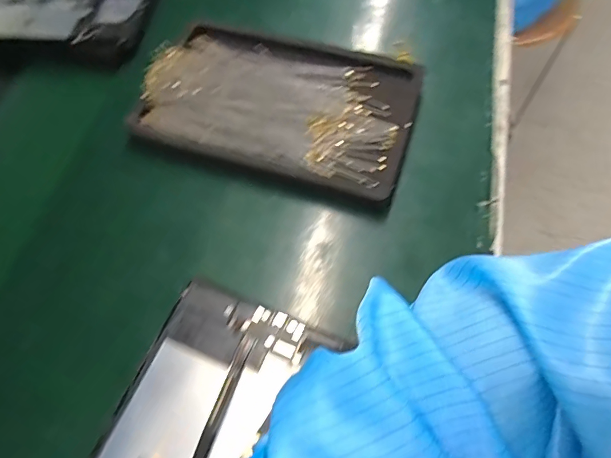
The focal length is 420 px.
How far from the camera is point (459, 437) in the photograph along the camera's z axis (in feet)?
0.552

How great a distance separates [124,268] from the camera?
0.343 m

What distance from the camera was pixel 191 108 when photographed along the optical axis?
38.7 cm

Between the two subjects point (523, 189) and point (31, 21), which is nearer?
point (31, 21)

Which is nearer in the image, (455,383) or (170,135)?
(455,383)

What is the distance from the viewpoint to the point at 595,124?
4.238 ft

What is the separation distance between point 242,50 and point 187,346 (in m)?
0.291

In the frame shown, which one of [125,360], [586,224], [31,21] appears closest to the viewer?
[125,360]

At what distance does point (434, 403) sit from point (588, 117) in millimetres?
1442

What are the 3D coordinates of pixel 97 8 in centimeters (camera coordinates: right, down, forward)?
(-22.4, -23.8, 45.4)

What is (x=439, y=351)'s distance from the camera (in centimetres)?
18.0

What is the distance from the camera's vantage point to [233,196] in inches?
14.13

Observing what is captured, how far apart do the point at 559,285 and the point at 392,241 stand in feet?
0.567

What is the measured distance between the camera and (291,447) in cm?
16.6

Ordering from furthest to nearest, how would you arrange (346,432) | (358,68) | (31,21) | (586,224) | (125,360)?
(586,224) > (31,21) > (358,68) > (125,360) > (346,432)

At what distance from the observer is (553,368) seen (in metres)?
0.164

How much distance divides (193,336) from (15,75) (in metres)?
0.406

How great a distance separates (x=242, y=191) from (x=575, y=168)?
1252 mm

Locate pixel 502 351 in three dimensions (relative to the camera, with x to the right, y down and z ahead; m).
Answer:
(0.083, 0.052, 0.177)

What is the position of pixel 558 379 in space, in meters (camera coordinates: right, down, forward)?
(0.098, 0.059, 0.163)

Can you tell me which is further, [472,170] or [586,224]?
[586,224]

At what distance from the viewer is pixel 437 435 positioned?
0.554 feet

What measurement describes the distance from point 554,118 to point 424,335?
133.7 cm
